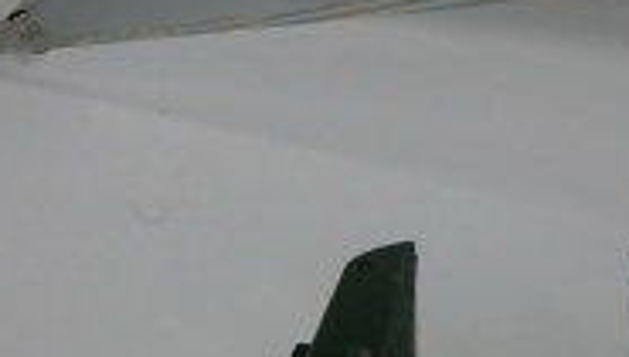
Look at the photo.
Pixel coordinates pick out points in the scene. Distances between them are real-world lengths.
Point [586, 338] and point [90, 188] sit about 16.4 cm from each other.
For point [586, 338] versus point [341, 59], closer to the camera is point [586, 338].
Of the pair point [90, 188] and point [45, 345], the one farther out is point [90, 188].
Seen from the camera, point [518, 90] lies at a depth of 24.6 cm.
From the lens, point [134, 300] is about 21.4 cm away.
